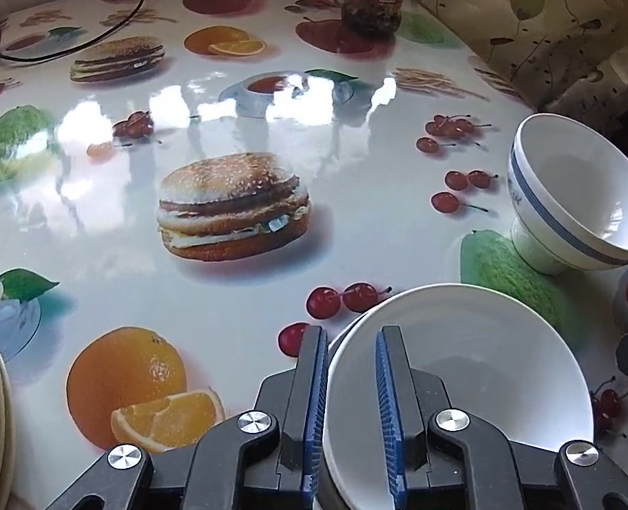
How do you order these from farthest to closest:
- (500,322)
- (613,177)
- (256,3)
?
1. (256,3)
2. (613,177)
3. (500,322)

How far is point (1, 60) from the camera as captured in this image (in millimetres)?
330

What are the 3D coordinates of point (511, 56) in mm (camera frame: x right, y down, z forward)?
(277, -281, 503)

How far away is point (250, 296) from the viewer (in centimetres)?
22.3

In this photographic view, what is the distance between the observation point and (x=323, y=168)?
0.282 metres

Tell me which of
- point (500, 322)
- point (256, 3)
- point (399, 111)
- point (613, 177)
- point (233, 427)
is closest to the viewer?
point (233, 427)

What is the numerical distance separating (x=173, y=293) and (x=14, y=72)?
1.043 feet

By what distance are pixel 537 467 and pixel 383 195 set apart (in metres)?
0.226

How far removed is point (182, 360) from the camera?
0.653ft

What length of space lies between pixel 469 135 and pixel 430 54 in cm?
13.6

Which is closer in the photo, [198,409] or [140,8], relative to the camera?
[198,409]

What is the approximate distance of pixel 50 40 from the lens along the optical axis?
1.161 ft

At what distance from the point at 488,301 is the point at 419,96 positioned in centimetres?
25.2

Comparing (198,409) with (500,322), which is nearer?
(500,322)

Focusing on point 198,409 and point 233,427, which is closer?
point 233,427

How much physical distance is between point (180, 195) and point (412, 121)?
0.191 m

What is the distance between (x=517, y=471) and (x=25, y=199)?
301mm

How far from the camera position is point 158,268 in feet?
0.740

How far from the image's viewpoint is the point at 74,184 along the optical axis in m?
0.250

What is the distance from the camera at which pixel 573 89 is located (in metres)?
0.486

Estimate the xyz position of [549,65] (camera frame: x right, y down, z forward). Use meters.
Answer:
(0.336, -0.271, 0.496)

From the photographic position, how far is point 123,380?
18.8 centimetres

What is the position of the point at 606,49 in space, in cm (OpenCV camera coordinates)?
(44.1, -30.9, 47.2)
